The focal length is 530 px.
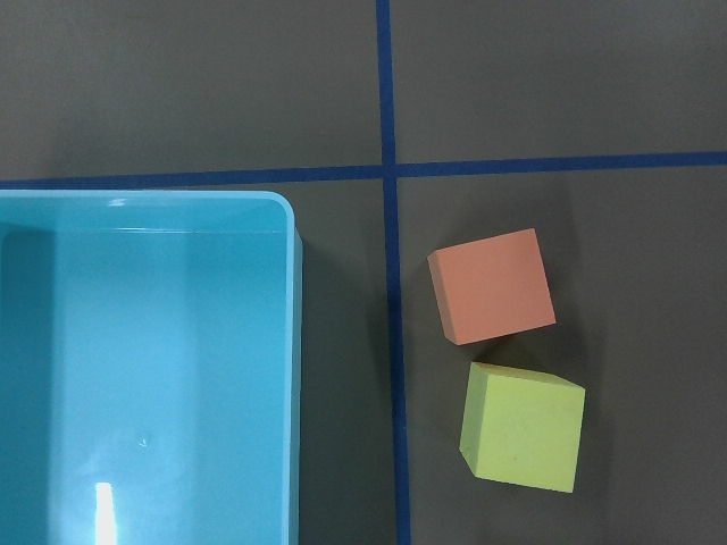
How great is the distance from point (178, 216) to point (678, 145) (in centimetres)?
35.7

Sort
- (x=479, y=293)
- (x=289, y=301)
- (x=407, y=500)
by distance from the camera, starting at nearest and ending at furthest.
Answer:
(x=289, y=301) < (x=479, y=293) < (x=407, y=500)

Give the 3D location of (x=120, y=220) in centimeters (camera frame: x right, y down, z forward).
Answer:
(-16.5, -3.7, 35.8)

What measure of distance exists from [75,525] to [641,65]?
535 millimetres

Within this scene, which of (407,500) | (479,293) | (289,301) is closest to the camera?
(289,301)

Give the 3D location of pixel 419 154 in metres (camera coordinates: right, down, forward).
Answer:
(0.041, -0.088, 0.388)

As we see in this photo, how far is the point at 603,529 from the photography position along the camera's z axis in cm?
37.9

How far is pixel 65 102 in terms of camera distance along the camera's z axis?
1.294 feet

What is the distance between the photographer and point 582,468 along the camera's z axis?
1.249 ft

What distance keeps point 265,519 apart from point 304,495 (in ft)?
0.108

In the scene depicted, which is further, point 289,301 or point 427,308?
point 427,308

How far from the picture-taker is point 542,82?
38.7 cm

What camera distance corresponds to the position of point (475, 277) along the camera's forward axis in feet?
1.071

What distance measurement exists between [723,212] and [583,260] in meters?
0.108

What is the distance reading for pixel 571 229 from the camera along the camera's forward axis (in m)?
0.385

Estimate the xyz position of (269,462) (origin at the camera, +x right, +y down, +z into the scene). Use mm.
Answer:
(-68, 137, 383)

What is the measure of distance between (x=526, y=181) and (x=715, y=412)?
216mm

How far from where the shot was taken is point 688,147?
0.384 m

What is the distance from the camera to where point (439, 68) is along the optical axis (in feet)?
1.277

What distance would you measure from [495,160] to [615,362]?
0.559 feet

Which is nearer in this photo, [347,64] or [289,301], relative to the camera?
[289,301]

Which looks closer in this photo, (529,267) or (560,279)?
(529,267)

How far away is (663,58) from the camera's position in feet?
1.266
